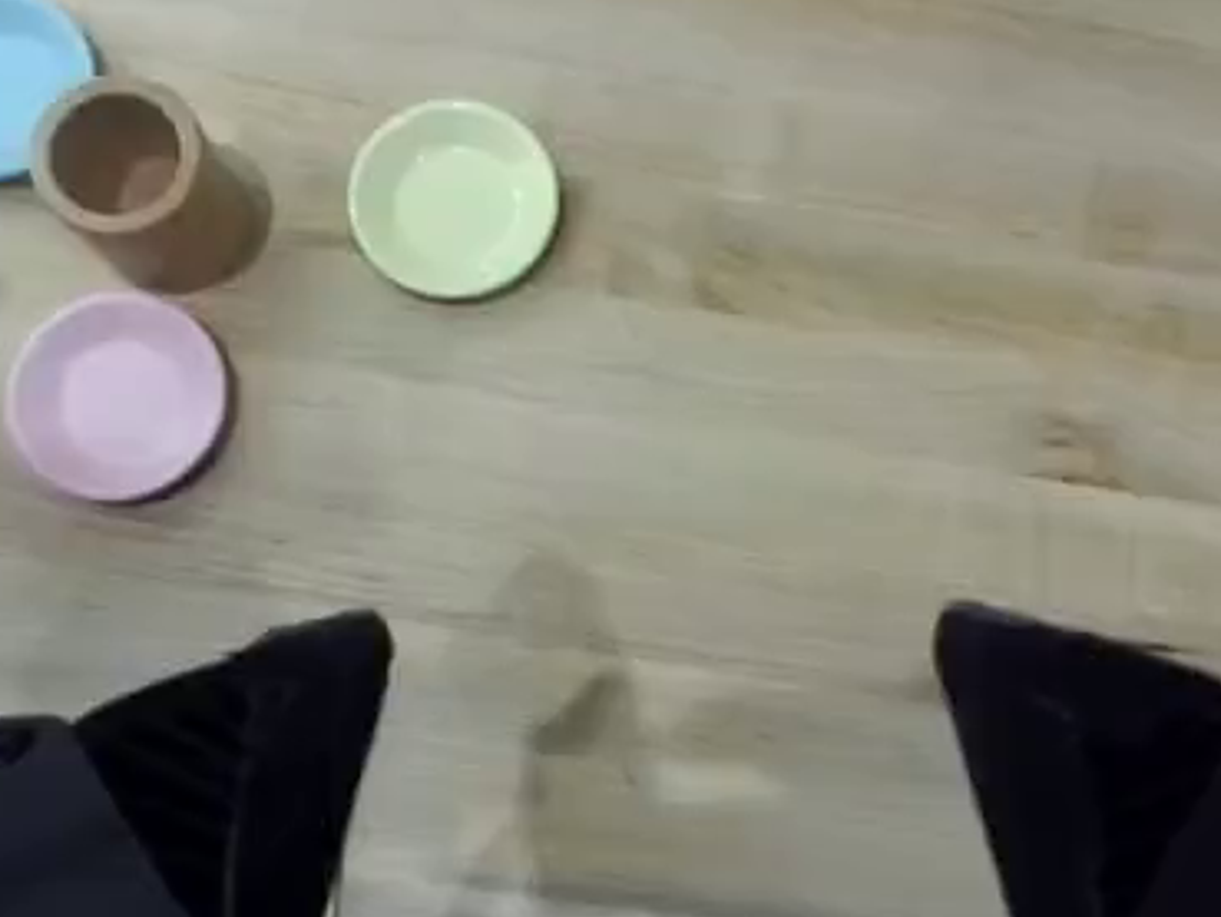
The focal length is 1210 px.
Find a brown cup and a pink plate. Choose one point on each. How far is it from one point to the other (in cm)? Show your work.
Brown cup: at (193, 240), depth ≈ 43.2 cm
Pink plate: at (120, 372), depth ≈ 45.2 cm
Offset in the image plane ≈ 5.6 cm
Depth offset = 45.2 - 43.2 = 2.0 cm
Total distance = √(offset in the image plane² + depth offset²) = √(5.6² + 2.0²) = 5.9 cm
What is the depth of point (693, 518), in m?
0.455
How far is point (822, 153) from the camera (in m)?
0.479
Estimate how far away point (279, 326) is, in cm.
46.2
